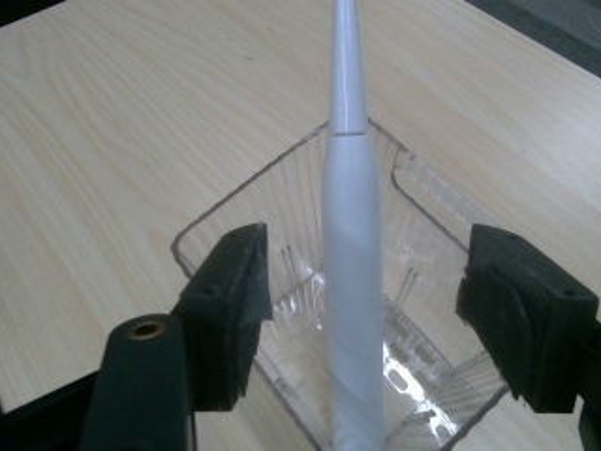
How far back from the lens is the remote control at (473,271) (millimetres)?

Not in this picture

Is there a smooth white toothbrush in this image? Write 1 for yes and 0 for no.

1

